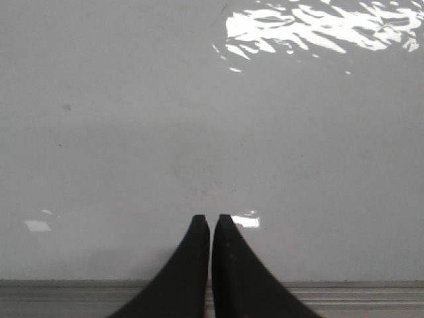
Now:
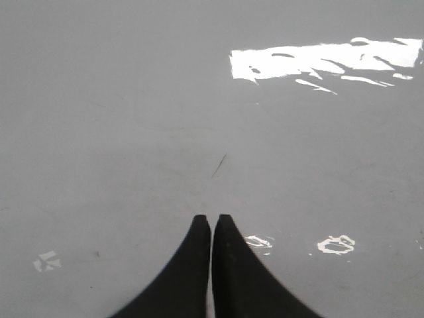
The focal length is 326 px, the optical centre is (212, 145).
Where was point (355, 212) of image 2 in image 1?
[384, 71]
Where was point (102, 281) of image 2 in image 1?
[73, 141]
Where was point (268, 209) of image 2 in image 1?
[279, 65]
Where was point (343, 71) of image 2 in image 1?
out of view
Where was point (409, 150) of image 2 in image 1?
out of view
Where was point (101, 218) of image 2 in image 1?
[73, 69]
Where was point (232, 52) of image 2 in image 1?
out of view
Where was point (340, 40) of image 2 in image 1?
out of view
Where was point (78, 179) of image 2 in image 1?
[45, 20]
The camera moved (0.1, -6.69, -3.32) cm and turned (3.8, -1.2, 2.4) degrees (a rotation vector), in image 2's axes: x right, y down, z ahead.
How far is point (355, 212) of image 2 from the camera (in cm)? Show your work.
Same point in image 1: (384, 71)
Lens distortion: small
With the camera's turn undone = (384, 71) rotated by (-3.8, 1.2, -2.4) degrees = (388, 86)
Shift in y = 86 - 212 = -126 px
Pixels from centre = 86 - 145 = -59 px
Depth = (focal length · move down - pixels from centre · move ahead) / shift = (326 · (-6.69) - (-59) · (-3.32)) / (-126) = (-2180.94 - 195.88) / (-126) = -2376.82 / (-126) = 18.9 cm
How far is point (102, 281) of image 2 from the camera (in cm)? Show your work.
Same point in image 1: (73, 141)
Lens distortion: small
With the camera's turn undone = (73, 141) rotated by (-3.8, 1.2, -2.4) degrees = (81, 168)
Shift in y = 168 - 281 = -113 px
Pixels from centre = 168 - 145 = 23 px
Depth = (focal length · move down - pixels from centre · move ahead) / shift = (326 · (-6.69) - 23 · (-3.32)) / (-113) = (-2180.94 - (-76.36)) / (-113) = -2104.58 / (-113) = 18.6 cm
